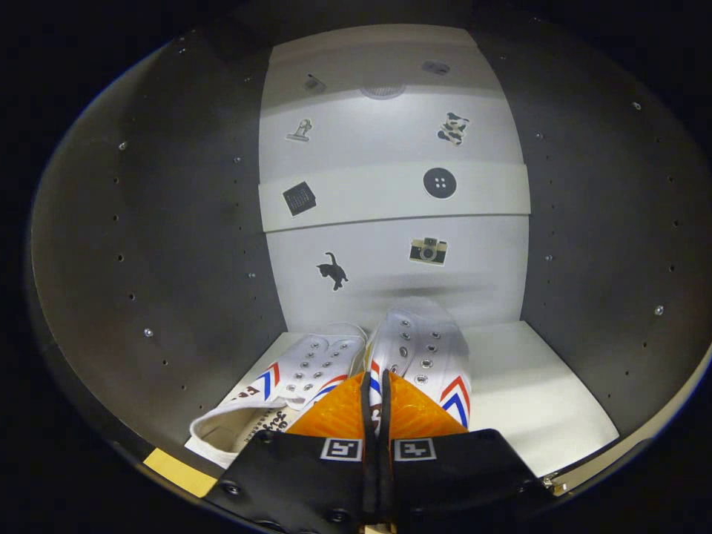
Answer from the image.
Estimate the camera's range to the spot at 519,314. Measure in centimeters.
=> ~26.6 centimeters
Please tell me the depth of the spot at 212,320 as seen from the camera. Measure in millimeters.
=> ~198 millimeters
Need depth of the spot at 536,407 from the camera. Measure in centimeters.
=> ~12.0 centimeters
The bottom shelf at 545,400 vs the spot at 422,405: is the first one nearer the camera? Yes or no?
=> no
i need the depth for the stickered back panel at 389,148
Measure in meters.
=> ~0.255 meters
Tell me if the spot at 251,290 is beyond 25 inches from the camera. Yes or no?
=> no
